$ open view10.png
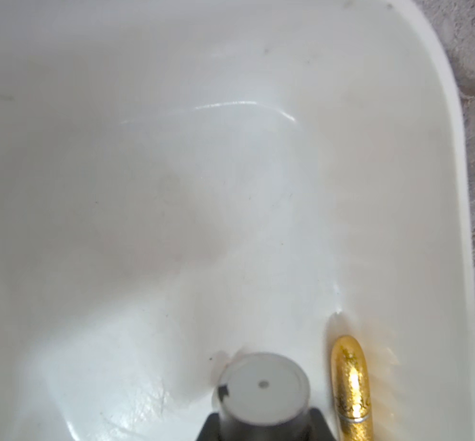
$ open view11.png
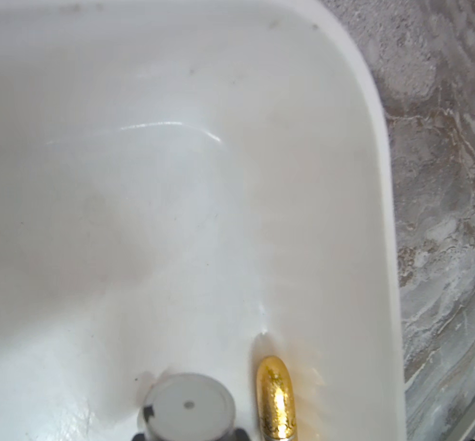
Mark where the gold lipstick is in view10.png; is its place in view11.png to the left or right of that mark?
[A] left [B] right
A
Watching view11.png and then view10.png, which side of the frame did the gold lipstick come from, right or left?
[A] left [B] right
A
